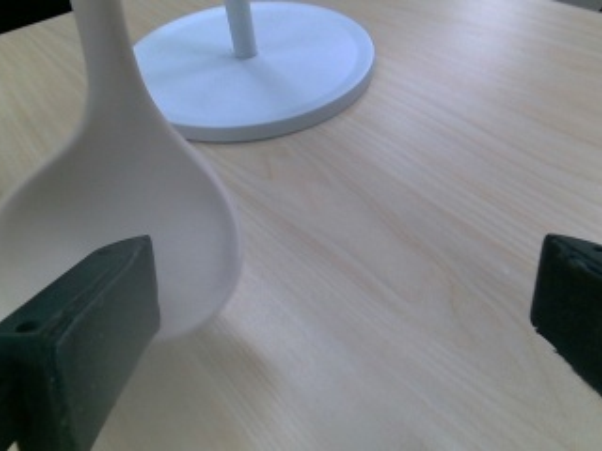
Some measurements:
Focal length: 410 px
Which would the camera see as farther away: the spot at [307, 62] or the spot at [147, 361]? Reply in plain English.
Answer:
Seen from the camera, of the spot at [307, 62] and the spot at [147, 361] the further one is the spot at [307, 62].
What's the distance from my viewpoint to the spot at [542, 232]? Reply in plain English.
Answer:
From the look of it, the spot at [542, 232] is 21.3 centimeters from the camera.
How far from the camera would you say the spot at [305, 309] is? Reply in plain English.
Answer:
Relative to the camera, the spot at [305, 309] sits at a depth of 19.2 centimeters.
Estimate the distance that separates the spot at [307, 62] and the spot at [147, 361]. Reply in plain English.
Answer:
The distance from the spot at [307, 62] to the spot at [147, 361] is 24.7 centimeters.
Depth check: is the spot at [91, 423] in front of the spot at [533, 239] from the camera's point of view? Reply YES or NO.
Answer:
YES
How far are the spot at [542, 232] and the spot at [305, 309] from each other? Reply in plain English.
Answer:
Measured point to point, the spot at [542, 232] and the spot at [305, 309] are 13.2 centimeters apart.
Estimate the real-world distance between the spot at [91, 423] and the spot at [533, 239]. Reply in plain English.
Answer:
The distance from the spot at [91, 423] to the spot at [533, 239] is 21.2 centimeters.
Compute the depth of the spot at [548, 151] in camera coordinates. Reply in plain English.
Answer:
The range from the camera to the spot at [548, 151] is 25.3 centimeters.
